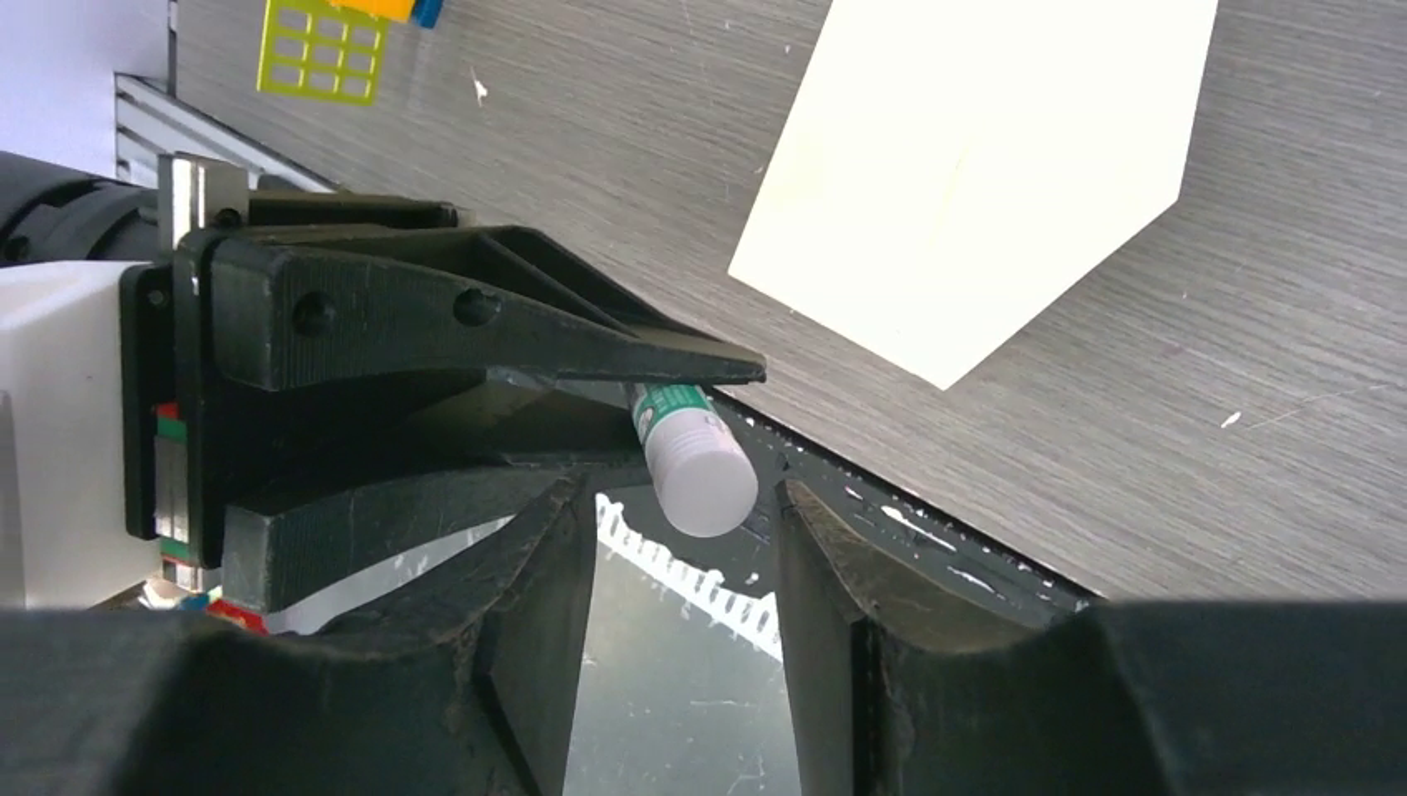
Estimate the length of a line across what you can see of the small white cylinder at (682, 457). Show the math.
Real span: about 1.9 cm
Edge pixels: (648, 469), (735, 440)
Span in the image = sqrt((735 - 648)^2 + (469 - 440)^2) = 92 px
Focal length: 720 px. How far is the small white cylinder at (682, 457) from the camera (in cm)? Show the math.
Depth = focal length * real span / span in the image = 720 * 1.9 / 92 = 14.9 cm
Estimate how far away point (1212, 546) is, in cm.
30.2
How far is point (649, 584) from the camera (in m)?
0.453
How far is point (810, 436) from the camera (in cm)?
38.0
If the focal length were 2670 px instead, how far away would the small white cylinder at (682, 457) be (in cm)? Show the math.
Depth = focal length * real span / span in the image = 2670 * 1.9 / 92 = 55.1 cm
